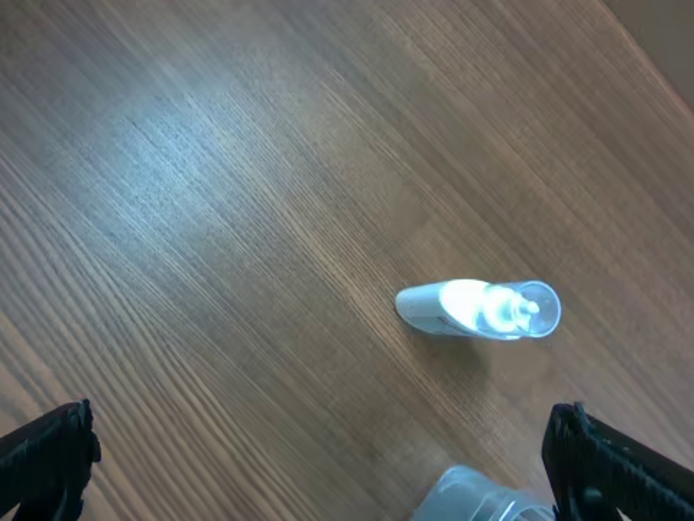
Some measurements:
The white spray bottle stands 131 mm high.
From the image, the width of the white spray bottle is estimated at 32 mm.
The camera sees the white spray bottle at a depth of 283 mm.
